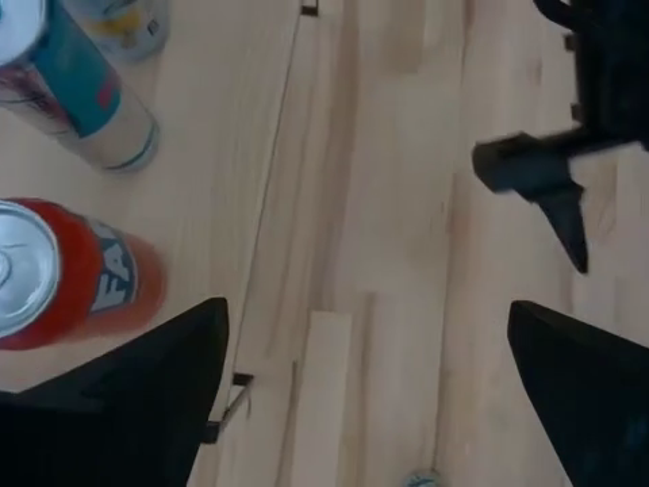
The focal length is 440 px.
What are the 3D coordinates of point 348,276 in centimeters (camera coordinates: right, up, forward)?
(2.4, -3.4, 44.3)

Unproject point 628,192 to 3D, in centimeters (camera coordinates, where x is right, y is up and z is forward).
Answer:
(33.6, 5.6, 46.8)

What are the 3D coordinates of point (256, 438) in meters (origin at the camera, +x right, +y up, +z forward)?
(-0.065, -0.187, 0.417)

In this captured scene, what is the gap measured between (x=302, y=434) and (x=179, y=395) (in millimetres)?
375

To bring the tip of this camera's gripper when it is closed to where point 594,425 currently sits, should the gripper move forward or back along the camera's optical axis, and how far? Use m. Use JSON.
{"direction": "back", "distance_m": 0.033}

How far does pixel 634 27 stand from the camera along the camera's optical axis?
8.09 inches

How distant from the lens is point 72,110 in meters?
0.21

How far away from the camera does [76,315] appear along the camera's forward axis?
0.18m

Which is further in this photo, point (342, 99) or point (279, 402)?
point (342, 99)

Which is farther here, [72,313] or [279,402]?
[279,402]

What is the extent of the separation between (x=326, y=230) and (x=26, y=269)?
0.30 metres

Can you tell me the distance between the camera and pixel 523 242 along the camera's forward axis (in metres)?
0.46

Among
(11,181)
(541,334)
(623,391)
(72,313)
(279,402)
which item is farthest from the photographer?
(279,402)

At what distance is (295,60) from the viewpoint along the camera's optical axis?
0.47 m

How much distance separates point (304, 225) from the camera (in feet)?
1.47

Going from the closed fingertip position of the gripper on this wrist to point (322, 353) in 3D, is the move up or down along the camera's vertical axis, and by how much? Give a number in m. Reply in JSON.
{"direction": "down", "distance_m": 0.088}

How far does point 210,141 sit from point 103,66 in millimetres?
93

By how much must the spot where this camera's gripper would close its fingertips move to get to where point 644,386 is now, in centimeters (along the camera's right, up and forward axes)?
(3.5, -0.2, -4.5)

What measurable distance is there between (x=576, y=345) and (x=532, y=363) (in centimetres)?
1.7

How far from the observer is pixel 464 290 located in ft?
1.46

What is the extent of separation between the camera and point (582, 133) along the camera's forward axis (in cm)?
24.5

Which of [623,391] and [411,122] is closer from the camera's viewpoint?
[623,391]

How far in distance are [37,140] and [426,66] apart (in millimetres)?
376

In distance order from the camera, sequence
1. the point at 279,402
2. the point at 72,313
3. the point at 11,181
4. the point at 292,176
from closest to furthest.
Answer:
the point at 72,313 → the point at 11,181 → the point at 279,402 → the point at 292,176

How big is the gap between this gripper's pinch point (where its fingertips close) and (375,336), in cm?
33.7

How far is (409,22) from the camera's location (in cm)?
48.6

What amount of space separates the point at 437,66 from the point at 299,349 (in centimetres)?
33.8
